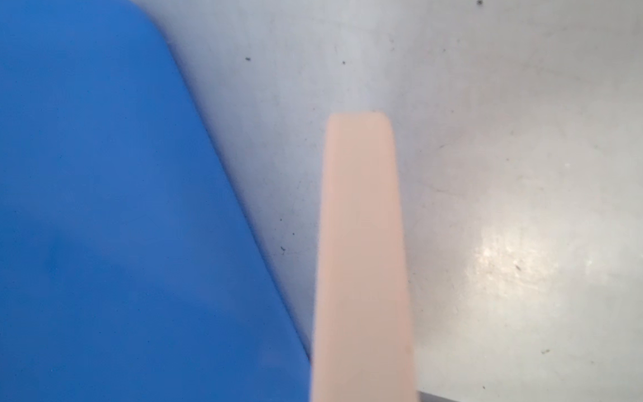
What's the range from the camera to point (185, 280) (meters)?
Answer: The camera is 0.147 m from point (185, 280).
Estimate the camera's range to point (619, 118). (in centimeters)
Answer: Looks like 8.4 cm.
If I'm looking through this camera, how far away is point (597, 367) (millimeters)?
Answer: It's about 117 mm away.
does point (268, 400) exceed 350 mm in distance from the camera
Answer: no
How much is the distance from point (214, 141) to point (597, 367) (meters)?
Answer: That's roughly 0.168 m.
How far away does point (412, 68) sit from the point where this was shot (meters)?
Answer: Estimated at 0.108 m.
